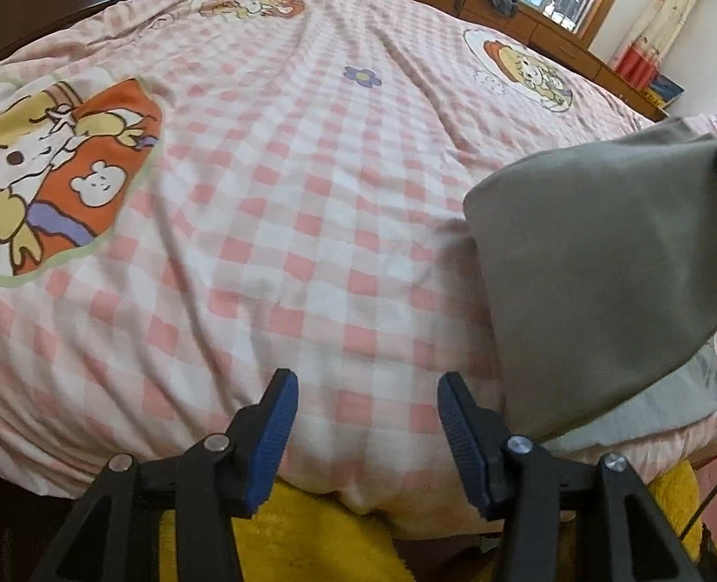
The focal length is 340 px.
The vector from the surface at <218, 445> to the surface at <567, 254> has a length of 170 mm.
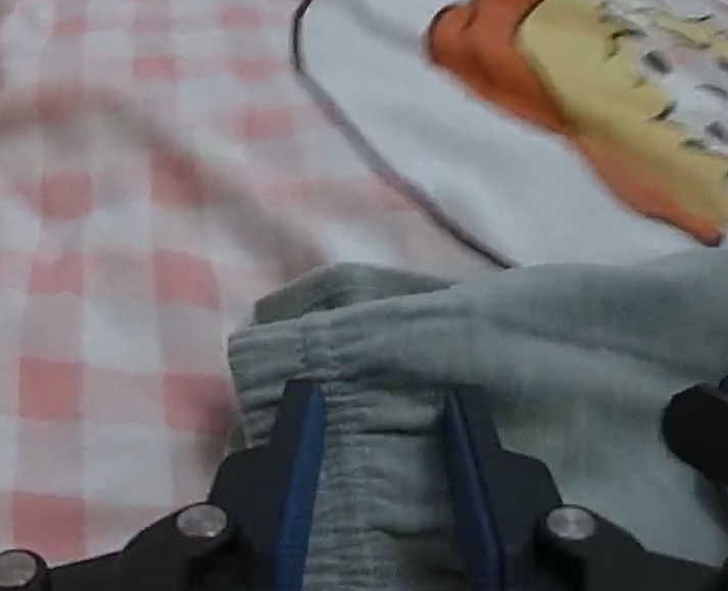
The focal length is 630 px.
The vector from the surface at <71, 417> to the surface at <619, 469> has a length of 128 mm.
